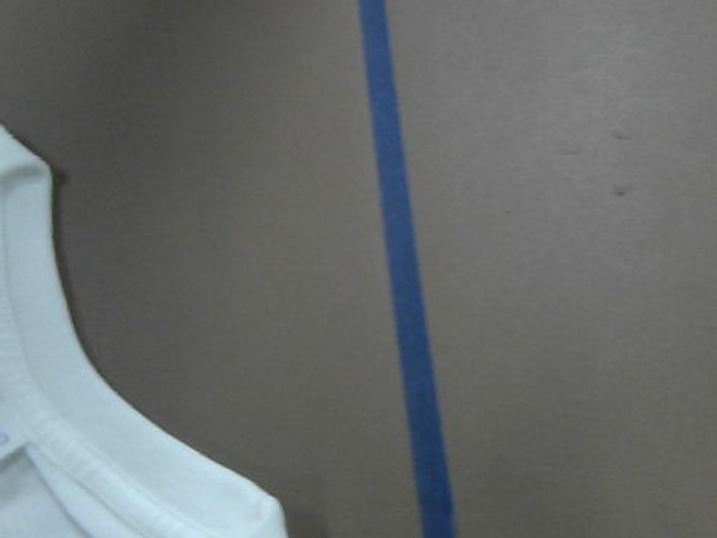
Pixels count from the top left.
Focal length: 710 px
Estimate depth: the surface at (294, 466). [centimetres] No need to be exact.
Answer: approximately 21 centimetres
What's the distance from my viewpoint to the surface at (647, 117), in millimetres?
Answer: approximately 244 millimetres
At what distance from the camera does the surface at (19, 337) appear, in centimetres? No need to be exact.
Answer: approximately 24 centimetres
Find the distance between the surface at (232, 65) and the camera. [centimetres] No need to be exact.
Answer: approximately 27 centimetres
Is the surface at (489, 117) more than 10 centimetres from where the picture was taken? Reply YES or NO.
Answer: YES
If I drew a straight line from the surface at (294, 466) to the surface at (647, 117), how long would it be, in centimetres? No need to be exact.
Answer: approximately 17 centimetres
